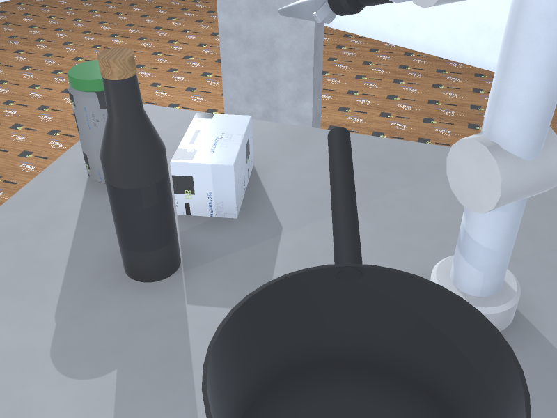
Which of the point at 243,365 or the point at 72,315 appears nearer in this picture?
the point at 243,365

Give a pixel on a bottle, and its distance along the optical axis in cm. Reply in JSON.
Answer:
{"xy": [136, 174], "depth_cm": 52.9}

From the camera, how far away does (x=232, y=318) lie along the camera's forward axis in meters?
0.411

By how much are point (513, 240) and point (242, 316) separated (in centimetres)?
24.5

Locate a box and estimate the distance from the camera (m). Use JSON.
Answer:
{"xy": [213, 165], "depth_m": 0.652}

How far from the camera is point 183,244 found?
65.3 cm

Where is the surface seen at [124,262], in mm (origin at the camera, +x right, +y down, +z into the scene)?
(-158, 55, 604)

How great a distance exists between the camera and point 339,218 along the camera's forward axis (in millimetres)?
486

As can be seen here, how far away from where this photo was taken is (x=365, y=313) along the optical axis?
0.474 m

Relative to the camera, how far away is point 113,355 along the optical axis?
527mm

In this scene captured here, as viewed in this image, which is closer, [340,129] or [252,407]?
[252,407]

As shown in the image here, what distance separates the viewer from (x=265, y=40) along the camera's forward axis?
5.945 ft

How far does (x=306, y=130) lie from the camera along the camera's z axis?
865 mm

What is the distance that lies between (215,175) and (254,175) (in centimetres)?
11.6

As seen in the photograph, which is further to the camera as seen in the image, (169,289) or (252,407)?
(169,289)

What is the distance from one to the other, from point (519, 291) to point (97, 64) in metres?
0.531

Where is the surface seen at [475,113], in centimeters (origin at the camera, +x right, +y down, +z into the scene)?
(75.7, -36.6, 227.3)

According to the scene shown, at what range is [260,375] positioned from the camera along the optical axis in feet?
1.557

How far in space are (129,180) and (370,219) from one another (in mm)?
290
